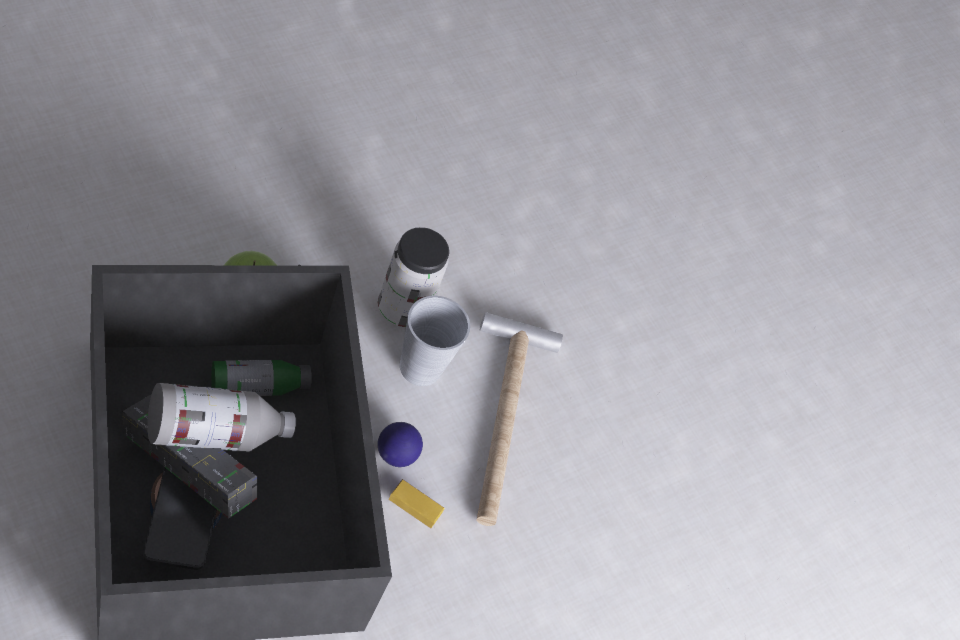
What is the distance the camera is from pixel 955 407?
6.612 ft

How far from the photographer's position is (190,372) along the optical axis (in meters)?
1.74

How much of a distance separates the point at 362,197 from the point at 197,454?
52.2cm

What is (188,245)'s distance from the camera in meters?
1.84

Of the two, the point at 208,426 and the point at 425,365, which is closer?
the point at 208,426

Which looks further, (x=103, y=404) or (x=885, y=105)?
(x=885, y=105)

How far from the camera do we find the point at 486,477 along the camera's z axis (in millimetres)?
1742

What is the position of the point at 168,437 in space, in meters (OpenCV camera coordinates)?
(-0.349, 0.132, 1.550)

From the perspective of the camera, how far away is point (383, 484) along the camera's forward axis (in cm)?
172.3

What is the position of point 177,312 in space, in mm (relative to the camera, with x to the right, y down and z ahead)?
(-368, -9, 1685)

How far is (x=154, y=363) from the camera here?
5.681 ft

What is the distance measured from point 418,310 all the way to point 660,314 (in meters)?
0.40

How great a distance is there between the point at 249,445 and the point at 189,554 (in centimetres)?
14.0

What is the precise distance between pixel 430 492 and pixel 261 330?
0.970ft

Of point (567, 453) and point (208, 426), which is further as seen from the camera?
point (567, 453)

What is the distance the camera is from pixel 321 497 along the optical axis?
5.545 ft

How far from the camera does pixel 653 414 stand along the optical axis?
1.88 metres
